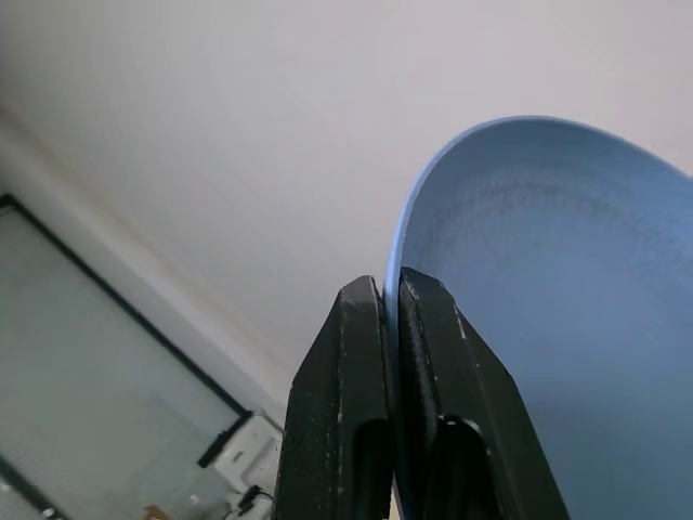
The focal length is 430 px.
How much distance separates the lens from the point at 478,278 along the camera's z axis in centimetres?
13.7

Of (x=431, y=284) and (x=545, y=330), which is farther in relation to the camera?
(x=545, y=330)

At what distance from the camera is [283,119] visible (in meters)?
0.818

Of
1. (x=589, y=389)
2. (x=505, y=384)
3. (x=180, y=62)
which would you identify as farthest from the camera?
(x=180, y=62)

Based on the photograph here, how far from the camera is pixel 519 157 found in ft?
0.489

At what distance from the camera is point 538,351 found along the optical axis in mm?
139

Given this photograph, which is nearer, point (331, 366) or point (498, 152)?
point (331, 366)

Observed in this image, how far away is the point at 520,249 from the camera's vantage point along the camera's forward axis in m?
0.149

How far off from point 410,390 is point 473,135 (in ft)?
0.296

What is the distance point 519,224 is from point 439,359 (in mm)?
101

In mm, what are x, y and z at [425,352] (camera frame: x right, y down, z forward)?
(13, 15, 68)

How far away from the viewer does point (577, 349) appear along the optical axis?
0.479ft

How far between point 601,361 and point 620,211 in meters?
0.062

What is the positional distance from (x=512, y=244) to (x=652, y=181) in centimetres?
6.8

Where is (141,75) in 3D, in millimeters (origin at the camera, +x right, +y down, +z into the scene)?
(-430, -398, 915)

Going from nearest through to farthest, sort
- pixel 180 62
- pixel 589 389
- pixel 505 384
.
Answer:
pixel 505 384
pixel 589 389
pixel 180 62

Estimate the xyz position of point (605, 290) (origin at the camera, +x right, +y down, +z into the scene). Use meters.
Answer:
(0.101, 0.012, 0.161)

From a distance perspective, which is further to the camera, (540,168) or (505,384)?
(540,168)

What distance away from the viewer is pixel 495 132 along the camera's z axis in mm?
138

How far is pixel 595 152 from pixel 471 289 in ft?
0.265

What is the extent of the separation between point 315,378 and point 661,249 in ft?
0.540

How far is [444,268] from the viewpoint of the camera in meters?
0.129

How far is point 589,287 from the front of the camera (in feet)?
0.521
